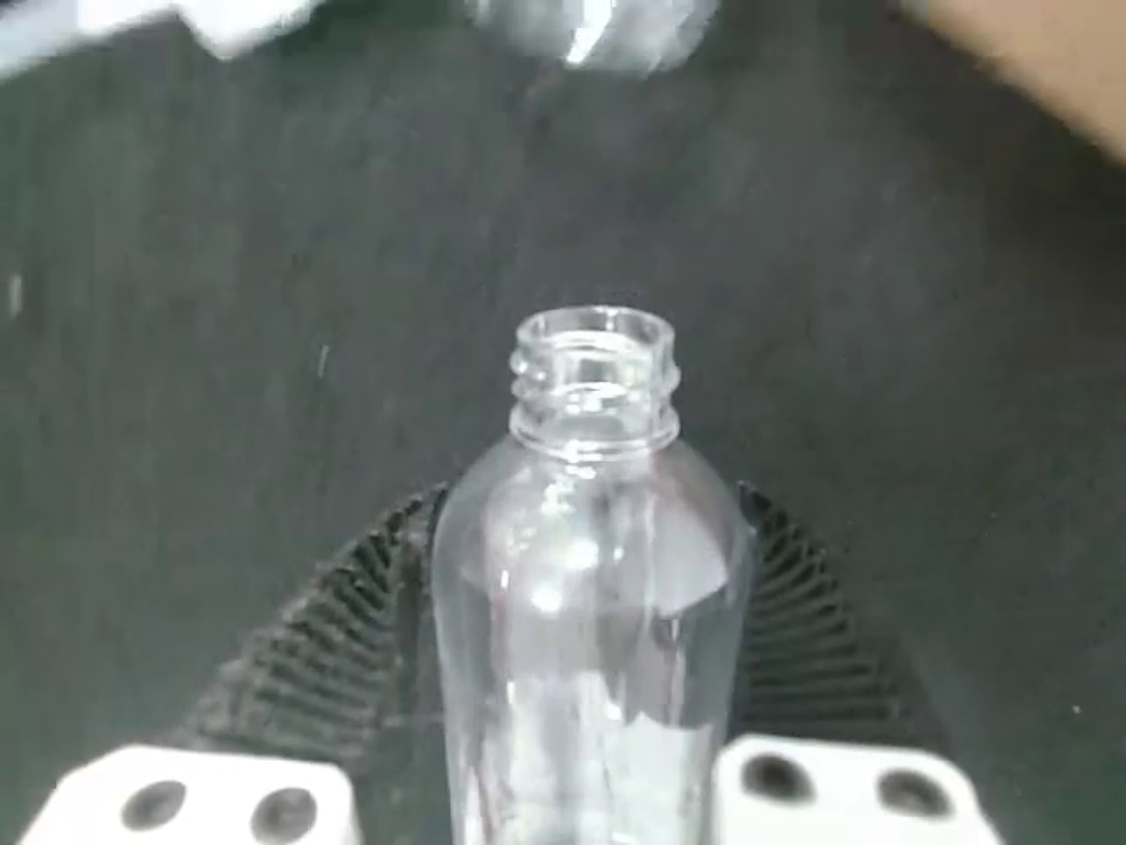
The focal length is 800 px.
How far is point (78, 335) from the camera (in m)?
0.149
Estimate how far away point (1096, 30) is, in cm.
12.2
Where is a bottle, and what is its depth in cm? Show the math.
Pixel: (627, 36)
Endpoints: (504, 36), (702, 36)
Apparent span = 702 - 504 = 198 px
True span ≈ 3.7 cm
Depth = focal length * true span / apparent span = 800 * 3.7 / 198 = 14.9 cm
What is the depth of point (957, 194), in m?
0.156
